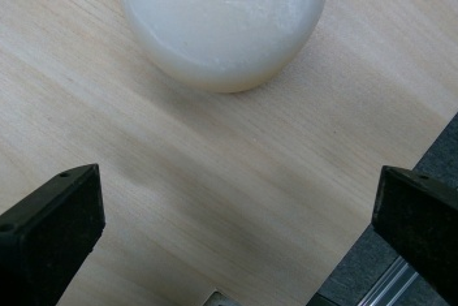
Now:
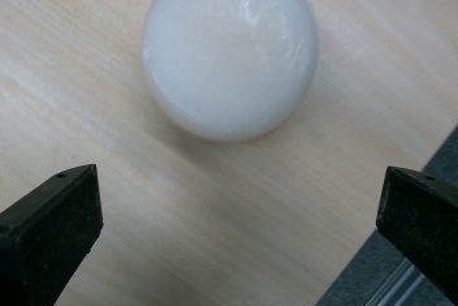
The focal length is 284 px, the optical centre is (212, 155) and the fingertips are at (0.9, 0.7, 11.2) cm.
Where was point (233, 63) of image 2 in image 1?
out of view
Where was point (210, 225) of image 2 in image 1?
[207, 195]
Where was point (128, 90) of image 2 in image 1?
[108, 40]
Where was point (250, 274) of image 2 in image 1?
[252, 248]
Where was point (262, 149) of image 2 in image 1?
[262, 105]
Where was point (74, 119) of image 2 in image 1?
[49, 75]
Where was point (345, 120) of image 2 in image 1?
[355, 71]
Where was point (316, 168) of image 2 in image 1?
[325, 127]
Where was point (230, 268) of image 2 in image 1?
[231, 242]
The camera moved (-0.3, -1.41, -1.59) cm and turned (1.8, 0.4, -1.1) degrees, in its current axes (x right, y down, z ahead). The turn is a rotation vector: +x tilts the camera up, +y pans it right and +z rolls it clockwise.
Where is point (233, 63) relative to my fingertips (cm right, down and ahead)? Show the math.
Same point in image 1: out of view, so can't triangulate
Depth ≈ 10.5 cm
Right of the camera = (x − centre x) × depth / focal length = (233 − 212) × 10.5 / 284 = 0.8 cm
Down from the camera = (y − centre y) × depth / focal length = (63 − 155) × 10.5 / 284 = -3.4 cm
From the fingertips = (right, down, depth) − fingertips = (0.8, -3.4, 10.5) − (0.9, 0.7, 11.2) = (-0.1, -4.1, -0.7) cm
If I closed now, would that point be between the fingertips? no
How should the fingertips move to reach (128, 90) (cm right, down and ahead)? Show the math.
Same point in image 1: (108, 40)
Lens distortion: small
With the camera's turn undone = (108, 40) rotated by (-1.8, -0.4, 1.1) degrees = (109, 48)
Shift in y = 48 − 90 = -42 px
Pixels from centre = 48 − 155 = -107 px
Depth = (focal length × move down − pixels from centre × move ahead) / shift = (284 × (-1.41) − (-107) × (-1.59)) / (-42) = (-400.44 − 170.13) / (-42) = -570.57 / (-42) = 13.6 cm
Right of the camera = (x − centre x) × depth / focal length = (128 − 212) × 13.6 / 284 = -4.0 cm
Down from the camera = (y − centre y) × depth / focal length = (90 − 155) × 13.6 / 284 = -3.1 cm
From the fingertips = (right, down, depth) − fingertips = (-4.0, -3.1, 13.6) − (0.9, 0.7, 11.2) = (-4.9, -3.8, 2.4) cm
If I closed now, would that point be between the fingertips? no
